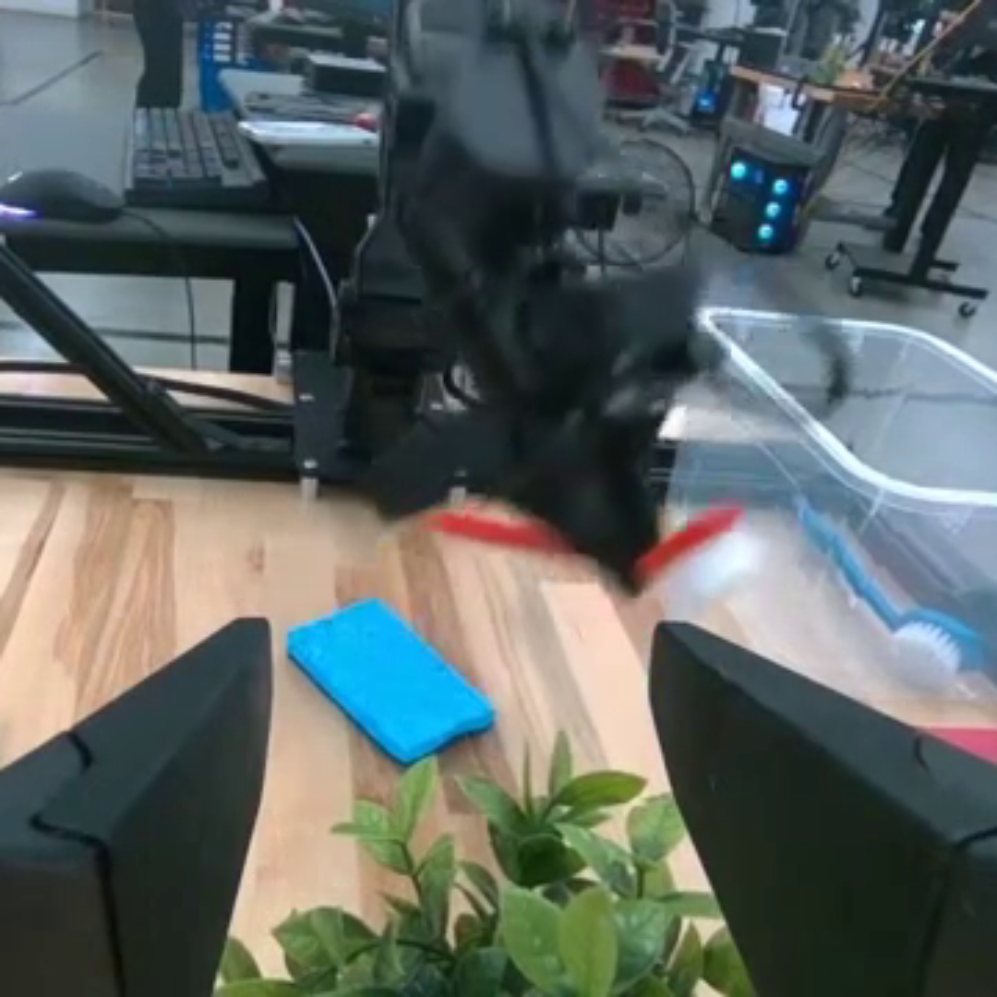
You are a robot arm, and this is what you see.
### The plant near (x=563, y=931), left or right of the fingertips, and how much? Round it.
3 centimeters right

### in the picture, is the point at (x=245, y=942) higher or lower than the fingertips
Lower

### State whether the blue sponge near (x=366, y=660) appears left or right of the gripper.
Left

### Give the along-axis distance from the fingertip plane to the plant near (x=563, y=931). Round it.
5 centimeters

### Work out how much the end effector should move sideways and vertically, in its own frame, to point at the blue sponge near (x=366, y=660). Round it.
2 centimeters left and 20 centimeters down

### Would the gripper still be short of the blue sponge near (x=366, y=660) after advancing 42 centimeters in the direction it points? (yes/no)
No

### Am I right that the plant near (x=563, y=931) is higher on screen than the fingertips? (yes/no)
No

